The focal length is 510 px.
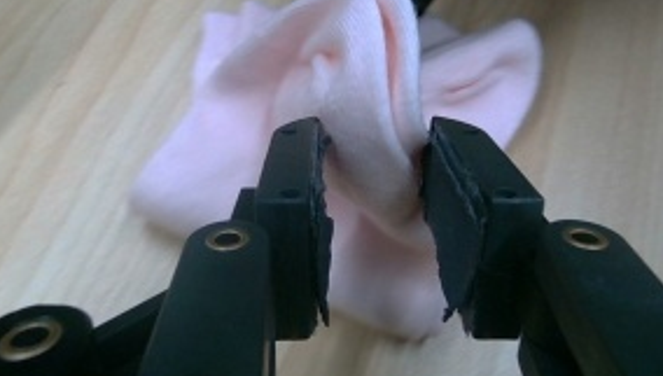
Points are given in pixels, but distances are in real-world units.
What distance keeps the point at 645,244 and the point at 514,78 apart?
6.1 cm

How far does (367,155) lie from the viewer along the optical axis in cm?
10.4

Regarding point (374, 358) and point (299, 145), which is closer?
point (299, 145)

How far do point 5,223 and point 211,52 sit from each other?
0.079 meters

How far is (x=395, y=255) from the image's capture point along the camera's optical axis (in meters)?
0.114

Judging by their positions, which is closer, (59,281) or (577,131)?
(59,281)

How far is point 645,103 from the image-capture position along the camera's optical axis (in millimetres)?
168

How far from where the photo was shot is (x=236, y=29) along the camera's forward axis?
6.84 inches

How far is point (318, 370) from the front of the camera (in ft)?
0.411

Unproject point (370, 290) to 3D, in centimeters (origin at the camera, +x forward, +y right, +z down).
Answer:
(11.5, 0.9, 2.3)

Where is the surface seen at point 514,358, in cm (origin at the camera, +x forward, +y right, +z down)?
(12.8, 4.6, 4.3)

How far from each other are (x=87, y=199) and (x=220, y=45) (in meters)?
0.066

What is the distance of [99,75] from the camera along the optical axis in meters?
0.165

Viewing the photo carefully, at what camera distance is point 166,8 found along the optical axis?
0.591 ft

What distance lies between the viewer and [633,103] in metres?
0.168

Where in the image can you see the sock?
[358,52]

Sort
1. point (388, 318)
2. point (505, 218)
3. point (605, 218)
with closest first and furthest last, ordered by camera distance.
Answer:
point (505, 218) < point (388, 318) < point (605, 218)

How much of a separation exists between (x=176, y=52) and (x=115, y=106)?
0.091 feet
